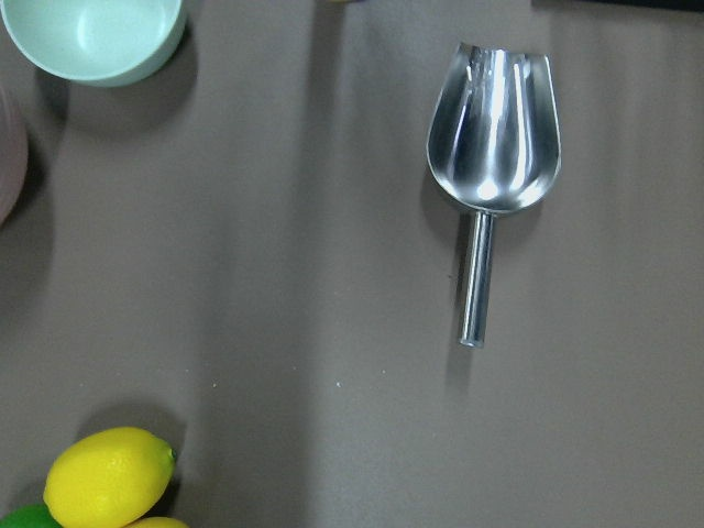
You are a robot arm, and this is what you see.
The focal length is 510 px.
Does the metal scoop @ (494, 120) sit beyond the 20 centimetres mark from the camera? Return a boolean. true
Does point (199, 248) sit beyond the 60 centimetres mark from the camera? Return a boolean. false
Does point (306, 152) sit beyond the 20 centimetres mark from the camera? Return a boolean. true
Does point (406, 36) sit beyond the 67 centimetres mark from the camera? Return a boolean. false
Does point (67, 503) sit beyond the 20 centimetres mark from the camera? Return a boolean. true
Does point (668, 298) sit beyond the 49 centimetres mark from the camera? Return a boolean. false
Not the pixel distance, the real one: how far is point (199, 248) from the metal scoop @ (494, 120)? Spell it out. twenty-five centimetres
